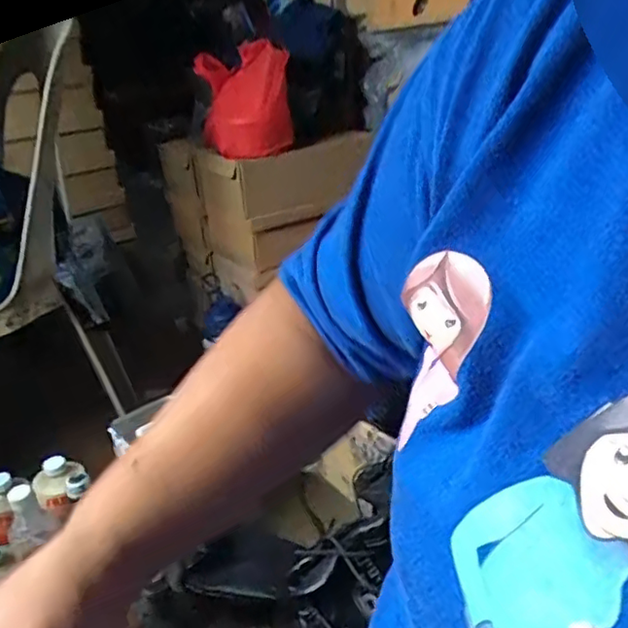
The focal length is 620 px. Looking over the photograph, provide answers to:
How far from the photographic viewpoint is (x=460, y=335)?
209 millimetres

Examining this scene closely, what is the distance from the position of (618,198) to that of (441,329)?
0.229 ft

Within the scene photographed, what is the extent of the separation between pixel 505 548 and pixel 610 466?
3.7 cm

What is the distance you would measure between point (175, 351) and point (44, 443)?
35.7 centimetres

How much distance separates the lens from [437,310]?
219mm

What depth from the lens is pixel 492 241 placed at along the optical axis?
0.21m

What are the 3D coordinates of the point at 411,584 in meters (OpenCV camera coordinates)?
(0.032, 0.090, 0.205)

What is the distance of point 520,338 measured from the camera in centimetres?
19.8

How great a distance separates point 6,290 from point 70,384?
424mm

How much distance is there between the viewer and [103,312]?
42.52 inches

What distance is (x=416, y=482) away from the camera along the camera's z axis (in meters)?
0.21

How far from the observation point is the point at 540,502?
17.3 centimetres

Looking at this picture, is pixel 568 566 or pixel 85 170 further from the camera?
pixel 85 170

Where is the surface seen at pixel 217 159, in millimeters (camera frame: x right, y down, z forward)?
(-173, -275, 1101)

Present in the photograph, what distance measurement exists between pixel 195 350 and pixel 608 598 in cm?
140.6

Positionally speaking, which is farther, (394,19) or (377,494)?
(394,19)

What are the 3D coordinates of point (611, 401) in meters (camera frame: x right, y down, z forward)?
(0.084, 0.025, 0.174)

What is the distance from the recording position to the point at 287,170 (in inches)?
44.32

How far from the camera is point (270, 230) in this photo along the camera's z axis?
44.00 inches

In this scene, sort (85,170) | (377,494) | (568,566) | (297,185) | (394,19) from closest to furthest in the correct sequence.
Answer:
1. (568,566)
2. (377,494)
3. (394,19)
4. (297,185)
5. (85,170)

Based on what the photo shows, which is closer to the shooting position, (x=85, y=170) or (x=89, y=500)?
(x=89, y=500)

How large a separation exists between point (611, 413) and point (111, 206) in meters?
1.91

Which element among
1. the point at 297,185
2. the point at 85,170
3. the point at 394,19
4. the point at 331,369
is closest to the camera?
the point at 331,369
